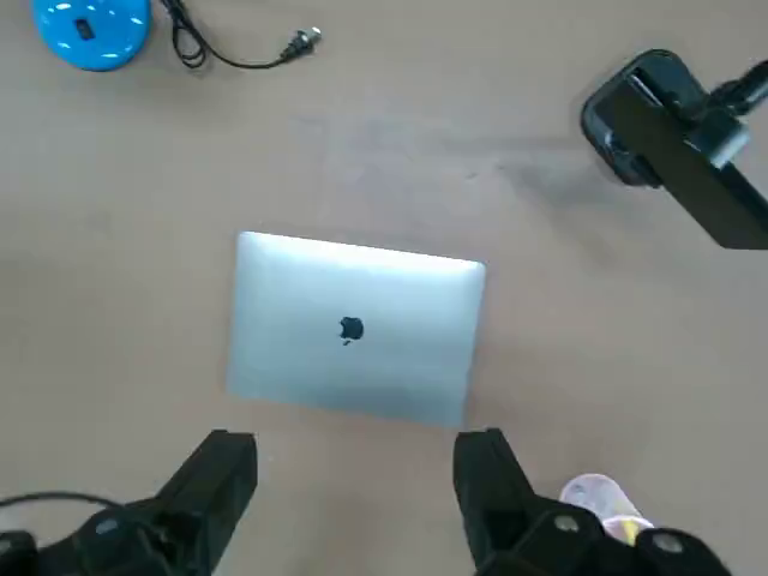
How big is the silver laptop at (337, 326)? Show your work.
Real span: about 30.7 cm
Endpoints: (231, 311), (473, 345)
Span in the image = sqrt((473 - 231)^2 + (345 - 311)^2) = 244 px
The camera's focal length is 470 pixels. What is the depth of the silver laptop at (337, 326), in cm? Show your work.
Depth = focal length * real span / span in the image = 470 * 30.7 / 244 = 59.1 cm
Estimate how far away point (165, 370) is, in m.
0.609
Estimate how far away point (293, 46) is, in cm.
53.8
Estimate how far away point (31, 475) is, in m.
0.638
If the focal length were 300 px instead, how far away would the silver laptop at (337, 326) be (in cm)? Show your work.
Depth = focal length * real span / span in the image = 300 * 30.7 / 244 = 37.7 cm
